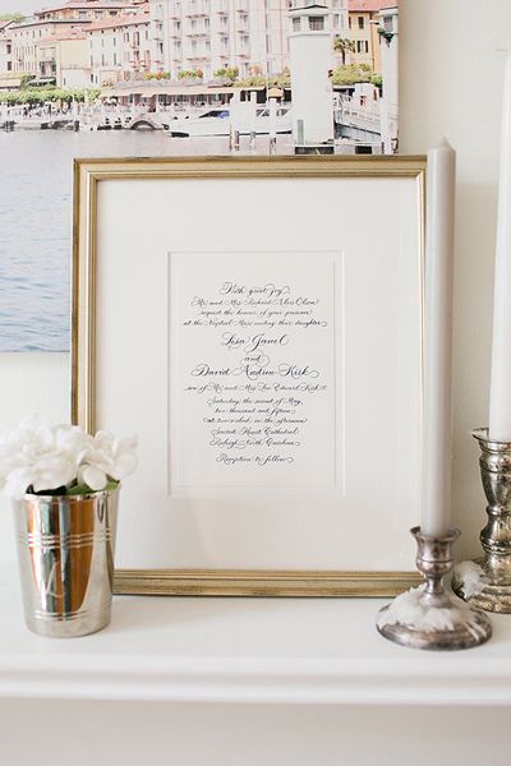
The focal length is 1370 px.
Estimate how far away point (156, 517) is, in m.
1.05
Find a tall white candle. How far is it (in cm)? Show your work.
Pixel: (440, 340)
Opposite edges: (436, 535), (443, 141)
Size in pixels = √((443 − 436)² + (535 − 141)²) = 394 px
Actual size ≈ 26.9 cm
Depth = focal length × actual size / size in pixels = 1370 × 26.9 / 394 = 93.5 cm
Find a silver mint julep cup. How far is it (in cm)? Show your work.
Pixel: (67, 561)
Opposite edges: (63, 637), (68, 495)
Size in pixels = √((68 − 63)² + (637 − 495)²) = 142 px
Actual size ≈ 10.0 cm
Depth = focal length × actual size / size in pixels = 1370 × 10.0 / 142 = 96.5 cm
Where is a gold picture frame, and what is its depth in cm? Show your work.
Pixel: (99, 336)
Opposite edges: (198, 160), (282, 593)
Size in pixels = √((282 − 198)² + (593 − 160)²) = 441 px
Actual size ≈ 33.8 cm
Depth = focal length × actual size / size in pixels = 1370 × 33.8 / 441 = 105.0 cm
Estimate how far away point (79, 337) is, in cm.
105.3
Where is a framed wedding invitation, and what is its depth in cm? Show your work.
Pixel: (257, 368)
Opposite edges: (226, 161), (288, 594)
Size in pixels = √((288 − 226)² + (594 − 161)²) = 437 px
Actual size ≈ 33.6 cm
Depth = focal length × actual size / size in pixels = 1370 × 33.6 / 437 = 105.3 cm
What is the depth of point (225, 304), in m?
1.05
